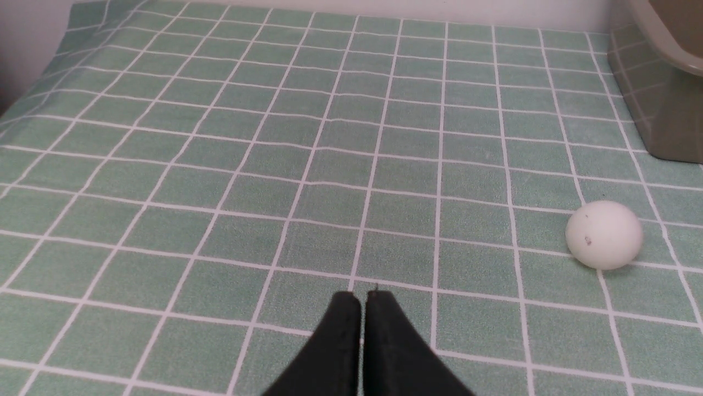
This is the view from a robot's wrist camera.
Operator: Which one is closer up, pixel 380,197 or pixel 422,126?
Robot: Pixel 380,197.
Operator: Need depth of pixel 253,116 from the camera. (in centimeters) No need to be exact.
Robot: 40 centimeters.
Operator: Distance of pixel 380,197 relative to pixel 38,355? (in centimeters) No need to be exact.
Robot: 21 centimeters.
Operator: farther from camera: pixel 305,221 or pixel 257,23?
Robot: Pixel 257,23.
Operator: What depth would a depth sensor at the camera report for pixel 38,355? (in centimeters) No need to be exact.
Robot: 25 centimeters.
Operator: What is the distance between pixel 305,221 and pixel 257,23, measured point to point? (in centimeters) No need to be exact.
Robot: 28 centimeters.
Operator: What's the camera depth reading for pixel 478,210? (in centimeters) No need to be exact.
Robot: 33 centimeters.
